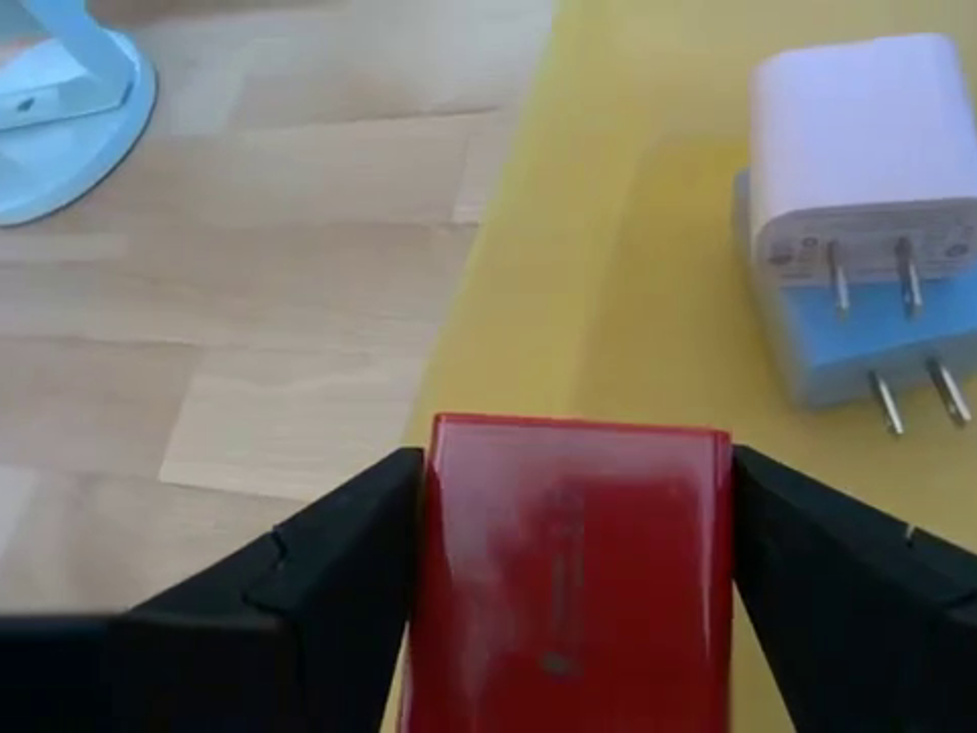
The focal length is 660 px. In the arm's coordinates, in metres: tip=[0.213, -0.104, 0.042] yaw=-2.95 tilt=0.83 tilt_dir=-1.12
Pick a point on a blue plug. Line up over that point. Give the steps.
Blue plug: pixel (870, 355)
Where the gripper would land: (583, 478)
Gap right in the picture: about 0.057 m
Gap up in the picture: about 0.032 m
Picture right, in the arm's axes = (cos(yaw), sin(yaw)) = (cos(-2.95), sin(-2.95)) = (-0.982, -0.190)
Picture up, in the arm's axes = (-sin(yaw), cos(yaw)) = (0.190, -0.982)
Move = gap right * picture right + gap up * picture up = 0.057 * (-0.982, -0.190) + 0.032 * (0.190, -0.982) = (-0.050, -0.042) m
Goal = tip + move = (0.213, -0.104) + (-0.050, -0.042) = (0.163, -0.146) m
Length of the move = sqrt((-0.050)^2 + (-0.042)^2) = 0.065 m
Lined up already (within 0.02 m)? 0.065 >= 0.02, so no
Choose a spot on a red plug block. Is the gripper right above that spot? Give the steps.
Red plug block: pixel (570, 622)
Where the gripper would land: (583, 478)
Gap right in the picture: about 0.002 m
Gap up in the picture: about -0.023 m
Picture right, in the arm's axes = (cos(yaw), sin(yaw)) = (cos(-2.95), sin(-2.95)) = (-0.982, -0.190)
Picture up, in the arm's axes = (-sin(yaw), cos(yaw)) = (0.190, -0.982)
Move = gap right * picture right + gap up * picture up = 0.002 * (-0.982, -0.190) + (-0.023) * (0.190, -0.982) = (-0.006, 0.022) m
Goal = tip + move = (0.213, -0.104) + (-0.006, 0.022) = (0.207, -0.082) m
Length of the move = sqrt((-0.006)^2 + 0.022^2) = 0.023 m
Lined up (within 0.02 m)? 0.023 >= 0.02, so no
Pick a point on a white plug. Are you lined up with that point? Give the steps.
White plug: pixel (874, 202)
Where the gripper would land: (583, 478)
Gap right in the picture: about 0.057 m
Gap up in the picture: about 0.050 m
Picture right, in the arm's axes = (cos(yaw), sin(yaw)) = (cos(-2.95), sin(-2.95)) = (-0.982, -0.190)
Picture up, in the arm's axes = (-sin(yaw), cos(yaw)) = (0.190, -0.982)
Move = gap right * picture right + gap up * picture up = 0.057 * (-0.982, -0.190) + 0.050 * (0.190, -0.982) = (-0.046, -0.060) m
Goal = tip + move = (0.213, -0.104) + (-0.046, -0.060) = (0.167, -0.164) m
Length of the move = sqrt((-0.046)^2 + (-0.060)^2) = 0.076 m
Lined up (within 0.02 m)? 0.076 >= 0.02, so no
